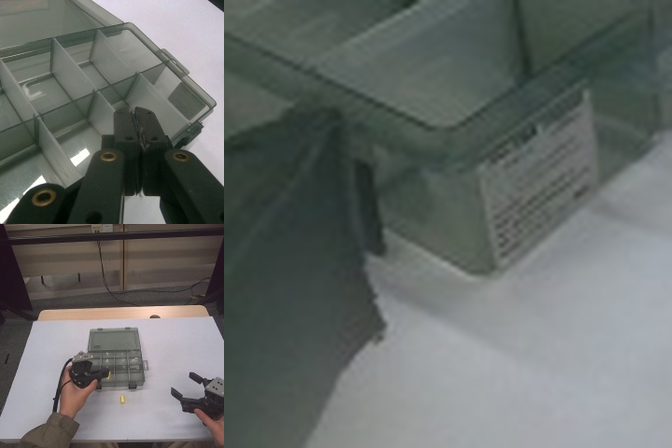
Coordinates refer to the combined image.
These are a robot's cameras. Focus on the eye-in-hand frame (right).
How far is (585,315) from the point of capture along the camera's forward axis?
215mm

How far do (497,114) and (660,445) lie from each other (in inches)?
2.84

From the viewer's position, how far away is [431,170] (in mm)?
210

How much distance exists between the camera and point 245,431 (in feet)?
0.257

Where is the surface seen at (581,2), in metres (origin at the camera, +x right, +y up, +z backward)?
(0.032, 0.054, -0.245)

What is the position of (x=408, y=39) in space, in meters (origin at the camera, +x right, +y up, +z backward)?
(-0.009, 0.044, -0.247)

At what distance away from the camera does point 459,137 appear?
0.206 metres

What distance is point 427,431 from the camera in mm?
200

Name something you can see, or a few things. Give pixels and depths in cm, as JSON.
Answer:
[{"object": "box", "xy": [469, 147], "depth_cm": 20.6}]

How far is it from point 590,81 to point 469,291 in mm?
52

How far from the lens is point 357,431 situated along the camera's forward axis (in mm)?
205

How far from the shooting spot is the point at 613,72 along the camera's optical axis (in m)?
0.224

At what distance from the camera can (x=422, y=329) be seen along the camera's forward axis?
0.731 ft
